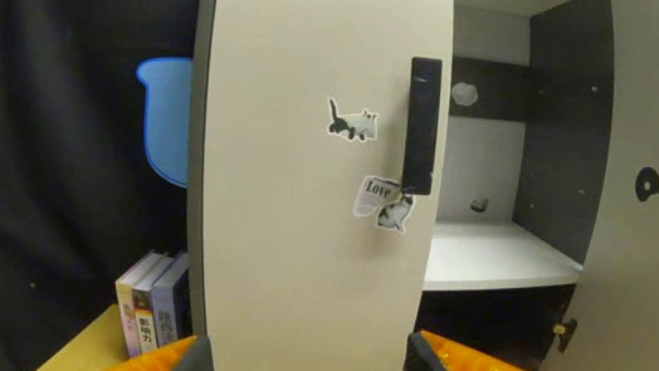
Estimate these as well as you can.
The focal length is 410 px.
What's the range from the camera to the spot at 110,258?
A. 1820 millimetres B. 866 millimetres

B. 866 millimetres

From where this photo was taken, how far away is the spot at 610,140?
A. 195 millimetres B. 425 millimetres

B. 425 millimetres

In terms of depth, which comes first from the camera: the spot at 564,186 or the spot at 629,160?
A. the spot at 564,186 B. the spot at 629,160

B. the spot at 629,160

Need depth of the spot at 13,330 from the camera.
A. 810 millimetres B. 497 millimetres C. 1320 millimetres

A. 810 millimetres

Looking at this photo, what's the depth of the spot at 552,253?
A. 1183 millimetres B. 569 millimetres

B. 569 millimetres

